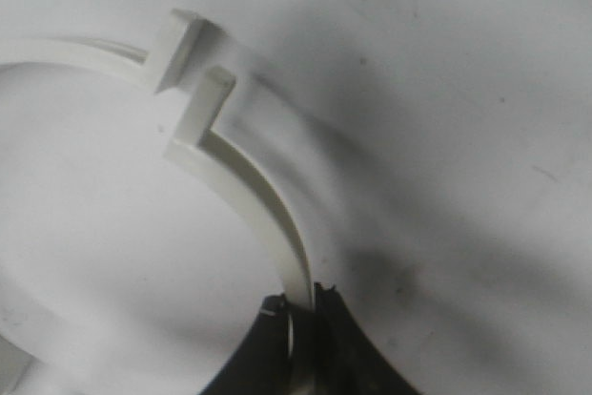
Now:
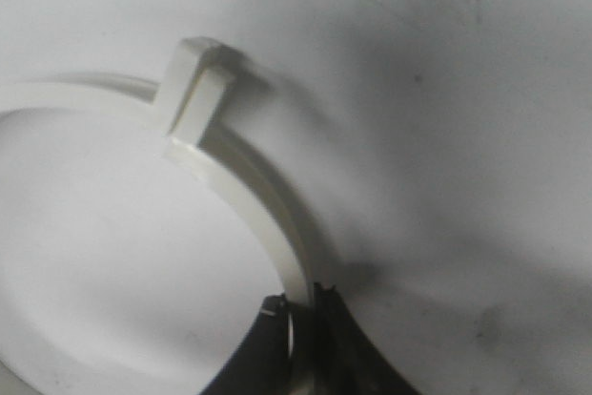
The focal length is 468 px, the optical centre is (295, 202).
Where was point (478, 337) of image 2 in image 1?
[398, 292]
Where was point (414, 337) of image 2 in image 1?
[344, 290]
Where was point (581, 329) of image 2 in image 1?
[482, 289]
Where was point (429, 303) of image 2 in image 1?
[359, 260]
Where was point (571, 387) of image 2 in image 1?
[472, 341]
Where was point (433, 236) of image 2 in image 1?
[366, 200]
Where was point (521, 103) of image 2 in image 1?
[446, 91]
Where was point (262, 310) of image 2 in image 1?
on the gripper
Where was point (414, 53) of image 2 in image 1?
[361, 39]
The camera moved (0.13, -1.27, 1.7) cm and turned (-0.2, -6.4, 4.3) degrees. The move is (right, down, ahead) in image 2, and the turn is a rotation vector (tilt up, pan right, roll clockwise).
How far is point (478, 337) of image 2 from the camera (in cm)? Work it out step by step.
Match in image 1: (398, 292)
Lens distortion: small
Corrected for the turn = (398, 292) rotated by (0.2, 6.4, -4.3) degrees = (461, 283)
Disparity in y = 283 − 337 = -54 px
Pixels from centre = 283 − 202 = 81 px
Depth = (focal length × move down − pixels from centre × move ahead) / disparity = (468 × (-1.27) − 81 × 1.7) / (-54) = (-594.36 − 137.7) / (-54) = -732.06 / (-54) = 13.6 cm
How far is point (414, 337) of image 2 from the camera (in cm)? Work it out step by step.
Match in image 1: (344, 290)
Lens distortion: small
Corrected for the turn = (344, 290) rotated by (0.2, 6.4, -4.3) degrees = (404, 284)
Disparity in y = 284 − 337 = -53 px
Pixels from centre = 284 − 202 = 82 px
Depth = (focal length × move down − pixels from centre × move ahead) / disparity = (468 × (-1.27) − 82 × 1.7) / (-53) = (-594.36 − 139.4) / (-53) = -733.76 / (-53) = 13.8 cm
